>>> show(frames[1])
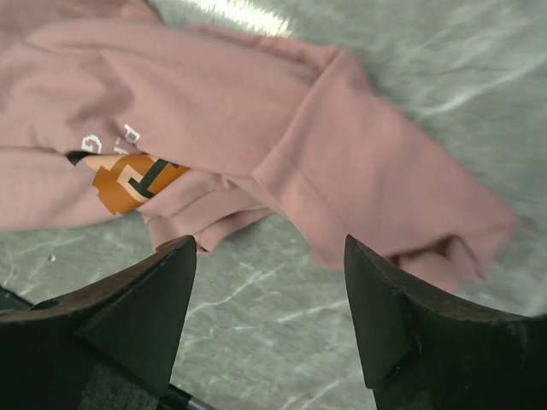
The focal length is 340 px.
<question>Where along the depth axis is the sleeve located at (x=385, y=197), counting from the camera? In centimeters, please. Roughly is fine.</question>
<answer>22 centimeters.</answer>
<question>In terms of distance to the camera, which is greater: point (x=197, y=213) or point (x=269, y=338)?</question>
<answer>Point (x=269, y=338).</answer>
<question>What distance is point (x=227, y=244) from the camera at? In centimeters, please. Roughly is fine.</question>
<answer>29 centimeters.</answer>
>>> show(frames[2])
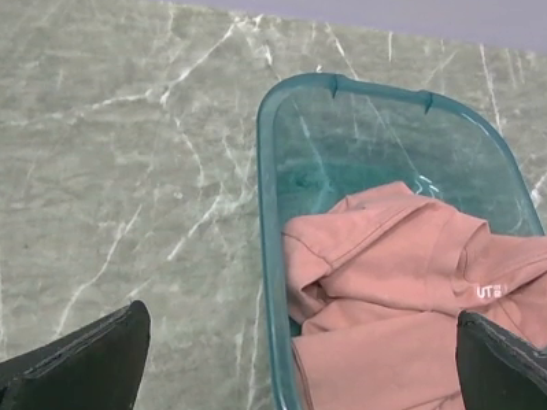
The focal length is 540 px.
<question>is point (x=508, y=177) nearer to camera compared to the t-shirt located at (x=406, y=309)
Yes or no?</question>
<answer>No.</answer>
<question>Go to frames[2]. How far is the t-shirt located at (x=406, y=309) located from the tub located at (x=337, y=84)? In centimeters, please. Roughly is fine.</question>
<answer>22 centimeters.</answer>
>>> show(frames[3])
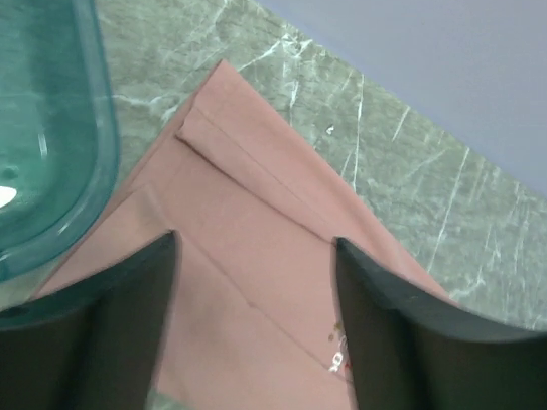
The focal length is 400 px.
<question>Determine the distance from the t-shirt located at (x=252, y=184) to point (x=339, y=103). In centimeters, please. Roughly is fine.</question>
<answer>16 centimeters.</answer>
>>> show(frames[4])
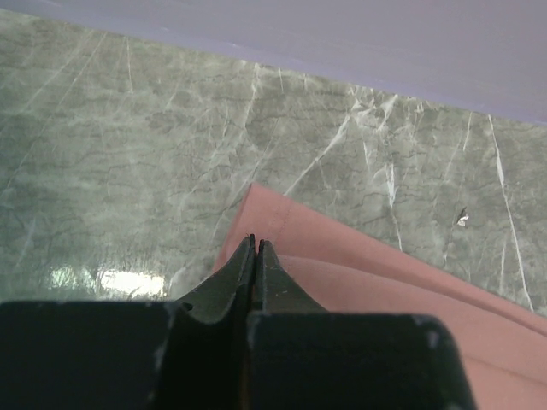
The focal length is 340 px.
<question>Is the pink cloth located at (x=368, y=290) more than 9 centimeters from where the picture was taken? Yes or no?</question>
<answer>Yes.</answer>
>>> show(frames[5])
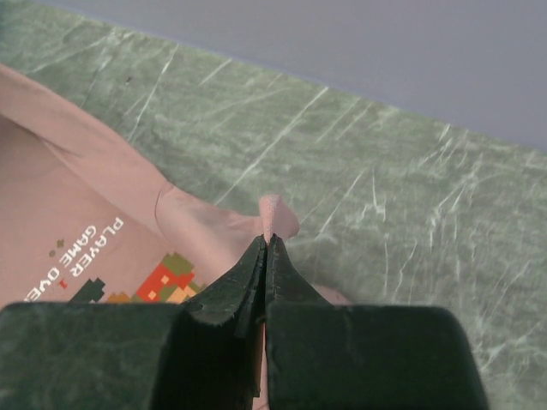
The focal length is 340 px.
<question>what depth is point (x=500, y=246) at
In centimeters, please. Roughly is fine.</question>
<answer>35 centimeters.</answer>
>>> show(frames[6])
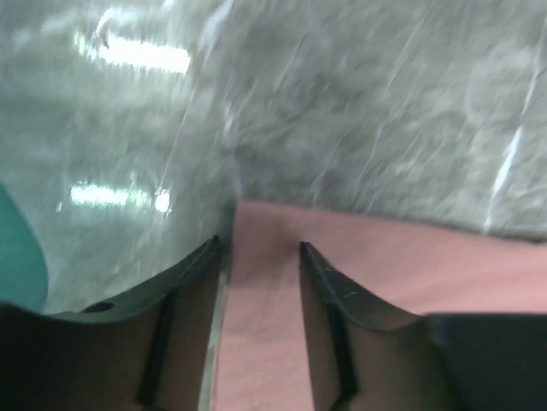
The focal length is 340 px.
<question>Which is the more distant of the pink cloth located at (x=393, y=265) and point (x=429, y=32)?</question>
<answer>The pink cloth located at (x=393, y=265).</answer>
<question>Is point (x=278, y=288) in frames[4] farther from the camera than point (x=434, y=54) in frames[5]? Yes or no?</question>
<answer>No.</answer>
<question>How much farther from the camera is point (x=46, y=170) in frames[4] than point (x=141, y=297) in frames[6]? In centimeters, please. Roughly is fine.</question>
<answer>10 centimeters.</answer>
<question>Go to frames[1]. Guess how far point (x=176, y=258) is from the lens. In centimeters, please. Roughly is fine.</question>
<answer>12 centimeters.</answer>
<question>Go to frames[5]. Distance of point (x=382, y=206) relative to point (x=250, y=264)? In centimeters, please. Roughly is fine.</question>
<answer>30 centimeters.</answer>
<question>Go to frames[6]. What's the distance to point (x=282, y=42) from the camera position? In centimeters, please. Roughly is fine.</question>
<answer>12 centimeters.</answer>
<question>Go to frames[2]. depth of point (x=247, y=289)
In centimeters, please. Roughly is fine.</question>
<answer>45 centimeters.</answer>
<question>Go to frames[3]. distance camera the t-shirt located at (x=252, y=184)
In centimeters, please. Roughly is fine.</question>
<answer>38 centimeters.</answer>
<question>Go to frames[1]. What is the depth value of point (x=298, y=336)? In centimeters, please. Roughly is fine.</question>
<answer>30 centimeters.</answer>
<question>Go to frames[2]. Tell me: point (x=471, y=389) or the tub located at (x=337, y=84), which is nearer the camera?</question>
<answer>Point (x=471, y=389).</answer>
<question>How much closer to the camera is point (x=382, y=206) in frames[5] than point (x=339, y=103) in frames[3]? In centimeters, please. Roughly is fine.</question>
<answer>8 centimeters.</answer>
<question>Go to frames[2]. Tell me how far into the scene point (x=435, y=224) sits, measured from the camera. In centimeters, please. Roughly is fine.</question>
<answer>40 centimeters.</answer>
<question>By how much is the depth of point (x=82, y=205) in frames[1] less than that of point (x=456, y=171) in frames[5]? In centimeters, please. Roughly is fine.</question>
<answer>12 centimeters.</answer>
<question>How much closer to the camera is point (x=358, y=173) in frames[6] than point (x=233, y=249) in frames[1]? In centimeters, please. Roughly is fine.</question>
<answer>14 centimeters.</answer>
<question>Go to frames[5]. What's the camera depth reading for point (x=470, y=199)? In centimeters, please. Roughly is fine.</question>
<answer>37 centimeters.</answer>
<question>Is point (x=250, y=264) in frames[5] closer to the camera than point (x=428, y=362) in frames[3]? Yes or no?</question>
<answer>No.</answer>
